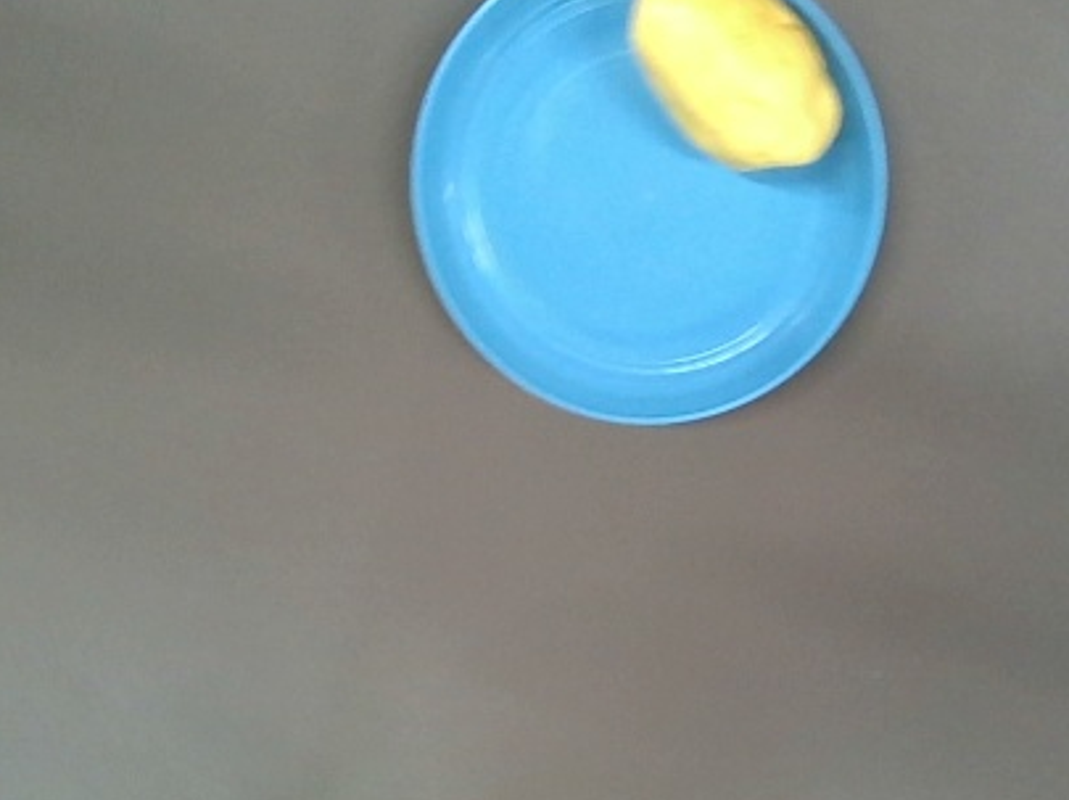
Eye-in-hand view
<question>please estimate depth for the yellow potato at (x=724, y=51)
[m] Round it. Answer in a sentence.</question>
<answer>It's roughly 0.38 m from the lens.</answer>
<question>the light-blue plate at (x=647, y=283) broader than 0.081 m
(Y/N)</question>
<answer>Y</answer>
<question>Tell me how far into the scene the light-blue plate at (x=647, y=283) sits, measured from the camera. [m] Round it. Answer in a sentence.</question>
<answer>The depth is 0.46 m.</answer>
